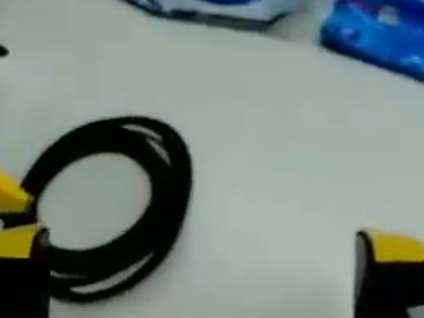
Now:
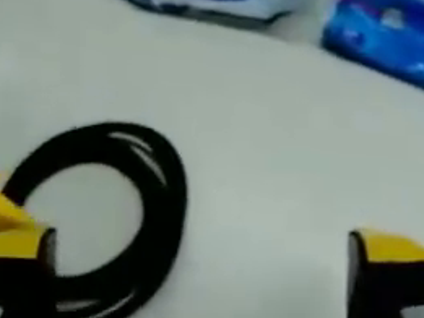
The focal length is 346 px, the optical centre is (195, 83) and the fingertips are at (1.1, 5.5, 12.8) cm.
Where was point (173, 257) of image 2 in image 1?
[175, 237]
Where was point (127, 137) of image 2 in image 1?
[140, 128]
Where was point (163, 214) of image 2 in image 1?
[168, 196]
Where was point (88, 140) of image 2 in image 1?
[103, 132]
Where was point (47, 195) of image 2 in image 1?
[63, 183]
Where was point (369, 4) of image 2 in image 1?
[365, 2]
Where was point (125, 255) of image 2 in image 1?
[133, 231]
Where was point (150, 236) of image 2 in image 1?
[155, 214]
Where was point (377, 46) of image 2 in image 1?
[373, 41]
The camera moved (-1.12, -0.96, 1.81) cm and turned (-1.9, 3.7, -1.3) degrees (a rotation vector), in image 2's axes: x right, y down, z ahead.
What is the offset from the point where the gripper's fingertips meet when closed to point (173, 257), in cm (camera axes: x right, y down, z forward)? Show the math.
In image 1: (175, 237)
Lens distortion: too large to triangulate
Depth ≈ 13.6 cm
Right of the camera ≈ -1.0 cm
Down from the camera ≈ 7.5 cm
Offset = (right, down, depth) - fingertips = (-1.0, 7.5, 13.6) - (1.1, 5.5, 12.8) = (-2.1, 2.0, 0.8) cm
Is that point where the fingertips would close? no
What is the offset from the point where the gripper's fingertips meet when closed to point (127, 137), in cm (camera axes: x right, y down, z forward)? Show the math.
In image 1: (140, 128)
Lens distortion: small
With the camera's turn undone = (140, 128) rotated by (1.9, -3.7, 1.3) degrees = (116, 115)
Shift in y = 115 - 137 = -22 px
Pixels from centre = 115 - 83 = 32 px
Depth = (focal length * move down - pixels from centre * move ahead) / shift = (346 * (-0.96) - 32 * 1.81) / (-22) = (-332.16 - 57.92) / (-22) = -390.08 / (-22) = 17.7 cm
Right of the camera = (x - centre x) * depth / focal length = (127 - 195) * 17.7 / 346 = -3.5 cm
Down from the camera = (y - centre y) * depth / focal length = (137 - 83) * 17.7 / 346 = 2.8 cm
Offset = (right, down, depth) - fingertips = (-3.5, 2.8, 17.7) - (1.1, 5.5, 12.8) = (-4.6, -2.7, 4.9) cm
Is that point where the fingertips would close? no
